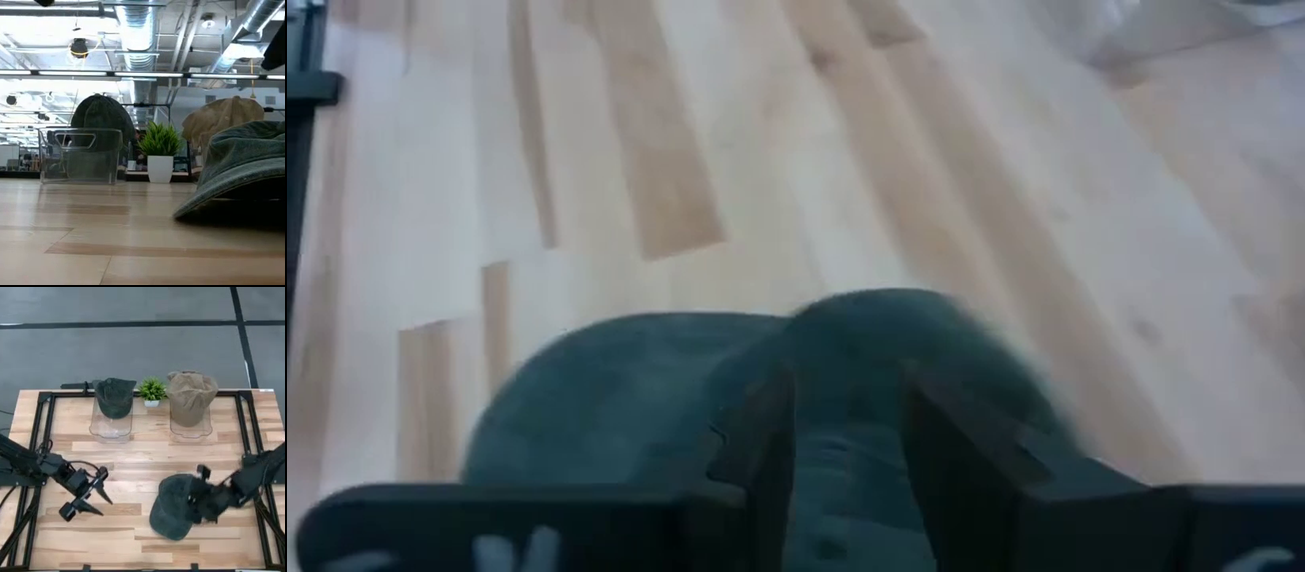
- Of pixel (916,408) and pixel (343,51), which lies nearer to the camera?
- pixel (916,408)
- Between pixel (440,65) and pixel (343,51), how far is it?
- 7.6 cm
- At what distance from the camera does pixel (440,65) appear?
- 35.4 cm
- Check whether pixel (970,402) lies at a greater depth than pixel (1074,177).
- no
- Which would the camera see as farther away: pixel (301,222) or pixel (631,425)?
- pixel (301,222)
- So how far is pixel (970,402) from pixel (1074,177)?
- 27.3 cm
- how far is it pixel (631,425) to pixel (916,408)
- 15.1 cm
